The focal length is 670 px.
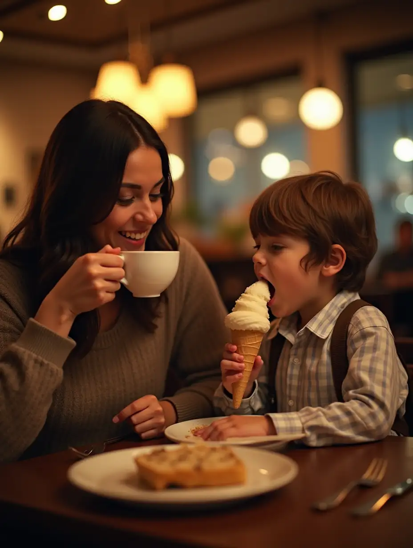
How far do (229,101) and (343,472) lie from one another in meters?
7.78

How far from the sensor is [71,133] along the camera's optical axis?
5.49ft

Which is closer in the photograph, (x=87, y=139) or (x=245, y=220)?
(x=87, y=139)

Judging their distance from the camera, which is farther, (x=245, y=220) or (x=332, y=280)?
(x=245, y=220)

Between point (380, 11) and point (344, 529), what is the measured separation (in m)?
6.56

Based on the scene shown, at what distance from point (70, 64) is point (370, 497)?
854 centimetres

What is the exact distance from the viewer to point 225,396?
1566 millimetres

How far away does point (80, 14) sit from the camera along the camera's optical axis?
6637mm

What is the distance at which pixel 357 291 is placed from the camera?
1.67 meters

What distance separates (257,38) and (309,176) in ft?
20.8

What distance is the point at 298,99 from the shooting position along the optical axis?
7.70 meters

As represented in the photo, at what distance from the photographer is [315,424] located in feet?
4.20

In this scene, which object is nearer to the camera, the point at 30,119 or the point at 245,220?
the point at 245,220

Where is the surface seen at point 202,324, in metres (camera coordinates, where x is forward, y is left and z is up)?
(1.91, 0.01, -0.14)

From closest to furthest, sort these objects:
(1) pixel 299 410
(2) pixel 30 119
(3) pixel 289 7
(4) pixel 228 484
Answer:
(4) pixel 228 484, (1) pixel 299 410, (3) pixel 289 7, (2) pixel 30 119

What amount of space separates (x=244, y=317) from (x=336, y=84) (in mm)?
5957

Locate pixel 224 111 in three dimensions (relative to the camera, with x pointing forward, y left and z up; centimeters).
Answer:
(856, -23, 209)

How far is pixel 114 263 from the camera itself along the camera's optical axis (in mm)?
1380

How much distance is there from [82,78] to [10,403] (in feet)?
27.3

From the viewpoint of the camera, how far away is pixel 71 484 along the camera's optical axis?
1.08 metres

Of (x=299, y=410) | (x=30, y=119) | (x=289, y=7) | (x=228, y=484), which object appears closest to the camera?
(x=228, y=484)

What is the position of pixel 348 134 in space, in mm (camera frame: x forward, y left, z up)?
(7004, -1488, 1460)

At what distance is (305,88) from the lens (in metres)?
7.25
